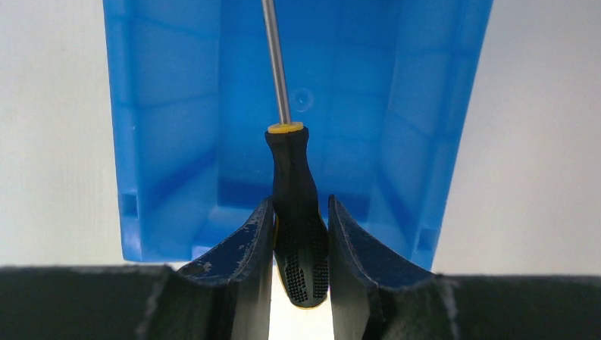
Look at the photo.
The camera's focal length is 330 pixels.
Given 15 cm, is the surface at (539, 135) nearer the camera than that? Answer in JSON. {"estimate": false}
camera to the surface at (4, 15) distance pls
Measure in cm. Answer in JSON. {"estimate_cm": 24.5}
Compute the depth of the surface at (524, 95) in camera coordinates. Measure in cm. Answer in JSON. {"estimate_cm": 23.1}
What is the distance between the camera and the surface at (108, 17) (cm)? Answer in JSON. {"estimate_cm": 13.2}
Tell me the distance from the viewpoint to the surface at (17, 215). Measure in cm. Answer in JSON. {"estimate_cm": 29.4}
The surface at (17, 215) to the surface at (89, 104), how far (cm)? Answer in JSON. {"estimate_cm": 13.1}
